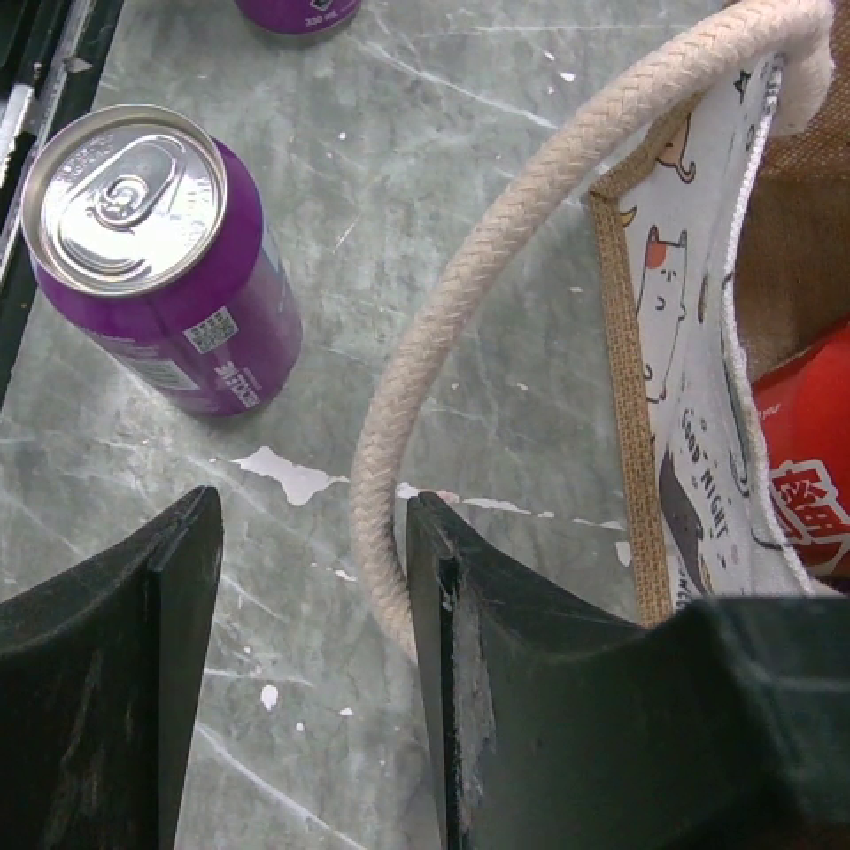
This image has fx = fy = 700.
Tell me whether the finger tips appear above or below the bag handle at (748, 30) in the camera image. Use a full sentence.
The finger tips appear below the bag handle at (748, 30) in the camera image.

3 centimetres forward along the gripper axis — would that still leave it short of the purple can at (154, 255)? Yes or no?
yes

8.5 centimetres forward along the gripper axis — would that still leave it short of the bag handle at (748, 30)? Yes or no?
no

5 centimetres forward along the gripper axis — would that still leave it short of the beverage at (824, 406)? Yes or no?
no

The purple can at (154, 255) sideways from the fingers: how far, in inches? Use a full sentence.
For the fingers to line up with the purple can at (154, 255), the hand should shift 1.7 inches left.

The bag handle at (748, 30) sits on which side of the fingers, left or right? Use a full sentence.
Horizontally, the bag handle at (748, 30) is offset from the gripper to the right.

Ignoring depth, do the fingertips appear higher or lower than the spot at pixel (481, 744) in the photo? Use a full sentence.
In the photo, the fingertips appear higher than the spot at pixel (481, 744).

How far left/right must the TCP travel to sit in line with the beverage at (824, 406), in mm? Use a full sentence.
The horizontal offset in the image from the tool tip to the beverage at (824, 406) is 116 millimetres right.

